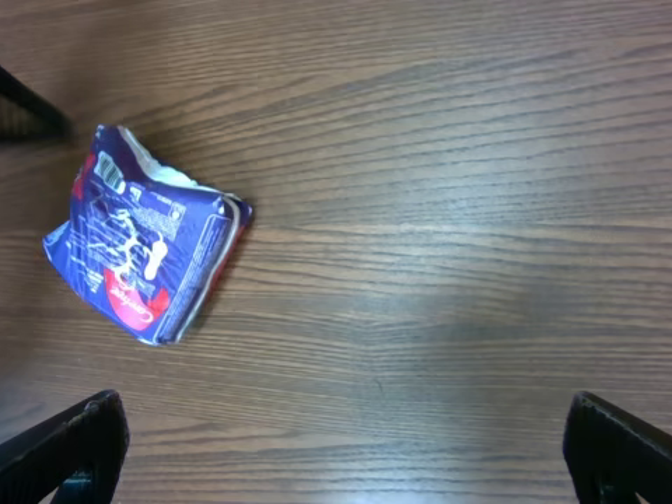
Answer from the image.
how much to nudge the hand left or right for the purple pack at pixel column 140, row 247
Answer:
Probably 15.0 centimetres left.
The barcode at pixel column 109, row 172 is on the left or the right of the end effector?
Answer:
Pretty sure it's left.
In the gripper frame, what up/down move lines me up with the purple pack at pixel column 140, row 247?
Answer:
You'd move 6.5 centimetres down.
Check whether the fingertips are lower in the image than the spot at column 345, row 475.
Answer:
No.
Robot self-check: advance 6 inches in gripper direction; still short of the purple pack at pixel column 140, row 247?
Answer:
yes
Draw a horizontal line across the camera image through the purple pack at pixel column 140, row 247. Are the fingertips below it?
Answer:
Yes.
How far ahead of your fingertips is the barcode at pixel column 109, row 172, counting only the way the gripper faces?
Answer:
25.7 centimetres.
